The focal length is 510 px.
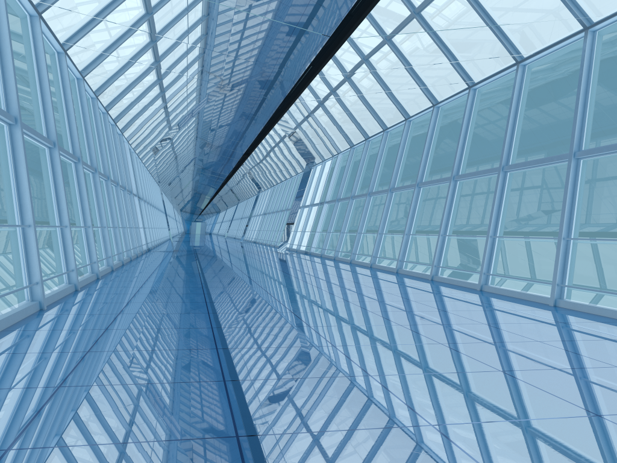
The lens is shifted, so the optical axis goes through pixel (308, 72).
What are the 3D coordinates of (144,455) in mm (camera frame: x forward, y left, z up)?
(2227, 717, -1671)

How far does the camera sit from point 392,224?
32.3m

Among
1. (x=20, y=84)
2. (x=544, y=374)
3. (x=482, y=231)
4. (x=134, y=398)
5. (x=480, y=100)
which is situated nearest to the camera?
(x=134, y=398)

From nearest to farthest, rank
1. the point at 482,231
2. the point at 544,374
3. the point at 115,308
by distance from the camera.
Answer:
the point at 544,374 → the point at 115,308 → the point at 482,231

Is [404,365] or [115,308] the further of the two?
[115,308]

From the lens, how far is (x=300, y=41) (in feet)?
24.7

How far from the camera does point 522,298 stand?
812 cm

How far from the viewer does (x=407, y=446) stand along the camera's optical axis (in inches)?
94.0

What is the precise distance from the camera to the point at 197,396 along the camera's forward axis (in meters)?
3.02

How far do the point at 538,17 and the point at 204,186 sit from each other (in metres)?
30.5

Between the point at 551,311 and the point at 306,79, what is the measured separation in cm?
530

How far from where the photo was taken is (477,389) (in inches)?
130

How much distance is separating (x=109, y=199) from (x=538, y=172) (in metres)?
35.9

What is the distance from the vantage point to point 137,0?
7406 millimetres

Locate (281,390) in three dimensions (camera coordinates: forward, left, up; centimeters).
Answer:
(318, 17, -198)

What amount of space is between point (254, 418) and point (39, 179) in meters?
20.5

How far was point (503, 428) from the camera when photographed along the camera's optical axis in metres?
2.63

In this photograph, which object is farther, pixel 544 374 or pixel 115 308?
pixel 115 308

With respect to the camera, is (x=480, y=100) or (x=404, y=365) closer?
(x=404, y=365)

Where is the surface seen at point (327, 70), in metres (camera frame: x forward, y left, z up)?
(8.75, -0.33, 0.03)

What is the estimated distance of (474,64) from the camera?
10214 millimetres

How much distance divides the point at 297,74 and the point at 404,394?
20.2 feet

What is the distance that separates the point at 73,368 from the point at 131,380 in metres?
0.56
